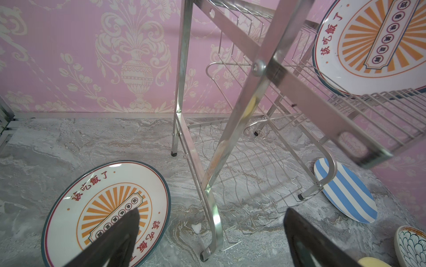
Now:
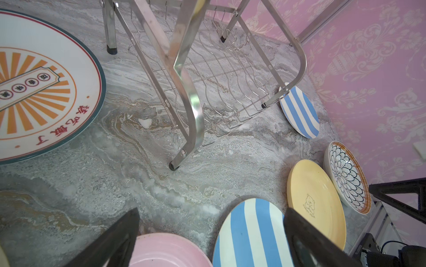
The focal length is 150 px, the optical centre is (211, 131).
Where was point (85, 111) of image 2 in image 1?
[157, 226]
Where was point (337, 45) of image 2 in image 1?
[367, 111]
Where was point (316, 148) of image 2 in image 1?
[380, 234]
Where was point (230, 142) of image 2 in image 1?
[272, 239]
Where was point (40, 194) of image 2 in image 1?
out of view
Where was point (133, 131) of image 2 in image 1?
[188, 237]
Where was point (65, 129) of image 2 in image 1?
[145, 244]
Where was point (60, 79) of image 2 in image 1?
[143, 200]
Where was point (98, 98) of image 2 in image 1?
[165, 214]
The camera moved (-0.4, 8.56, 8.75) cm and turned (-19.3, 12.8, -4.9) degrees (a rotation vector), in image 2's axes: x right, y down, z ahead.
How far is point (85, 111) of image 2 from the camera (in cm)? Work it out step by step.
Same point in image 1: (157, 226)
Lens distortion: small, but non-square pixels can throw off triangulation
Depth by eye ~ 20.8 cm
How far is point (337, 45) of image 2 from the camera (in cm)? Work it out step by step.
Same point in image 1: (367, 111)
Lens distortion: small, but non-square pixels can throw off triangulation
Depth by eye ~ 64.6 cm
